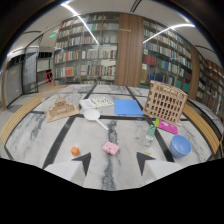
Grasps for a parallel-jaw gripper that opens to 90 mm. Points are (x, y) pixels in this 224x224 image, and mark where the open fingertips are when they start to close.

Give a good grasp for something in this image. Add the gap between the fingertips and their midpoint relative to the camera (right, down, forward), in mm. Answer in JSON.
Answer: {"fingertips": [[144, 134], [154, 137]], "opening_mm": 61, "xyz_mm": [208, 131, 442]}

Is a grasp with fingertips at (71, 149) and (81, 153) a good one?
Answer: Yes

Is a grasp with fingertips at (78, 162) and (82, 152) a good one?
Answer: No

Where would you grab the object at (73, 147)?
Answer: [[69, 154], [81, 150]]

